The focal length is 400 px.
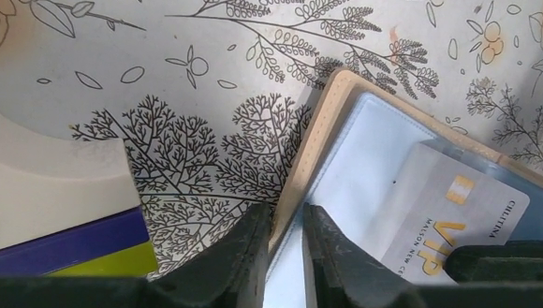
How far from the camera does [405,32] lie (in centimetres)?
15.4

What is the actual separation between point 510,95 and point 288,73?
0.390 feet

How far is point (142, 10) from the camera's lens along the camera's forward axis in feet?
0.387

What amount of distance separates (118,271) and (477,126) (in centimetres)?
16.5

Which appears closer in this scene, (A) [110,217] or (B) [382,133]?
(A) [110,217]

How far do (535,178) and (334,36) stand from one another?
12.4 cm

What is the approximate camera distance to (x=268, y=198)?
0.154m

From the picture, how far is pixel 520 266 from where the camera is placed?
15.5 centimetres

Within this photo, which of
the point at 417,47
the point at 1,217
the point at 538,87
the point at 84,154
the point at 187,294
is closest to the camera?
the point at 187,294

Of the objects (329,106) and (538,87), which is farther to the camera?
(538,87)

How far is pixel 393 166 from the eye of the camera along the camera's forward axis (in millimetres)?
158

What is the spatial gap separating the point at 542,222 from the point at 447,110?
74 millimetres

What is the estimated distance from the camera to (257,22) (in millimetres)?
132

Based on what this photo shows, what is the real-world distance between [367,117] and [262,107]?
0.128 ft

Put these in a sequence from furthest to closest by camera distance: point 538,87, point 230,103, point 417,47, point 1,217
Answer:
1. point 538,87
2. point 417,47
3. point 230,103
4. point 1,217

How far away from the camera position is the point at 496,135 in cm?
19.3

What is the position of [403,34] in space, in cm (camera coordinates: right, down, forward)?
(5.1, -4.6, 15.4)

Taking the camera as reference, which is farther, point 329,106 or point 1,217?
point 329,106

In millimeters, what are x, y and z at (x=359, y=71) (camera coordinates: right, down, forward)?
(33, -31, 151)

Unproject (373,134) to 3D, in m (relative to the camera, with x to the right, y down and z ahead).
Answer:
(0.039, -0.007, 0.150)

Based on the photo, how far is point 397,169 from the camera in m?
0.160

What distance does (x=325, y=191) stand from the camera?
0.152m

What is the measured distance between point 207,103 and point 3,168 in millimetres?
61
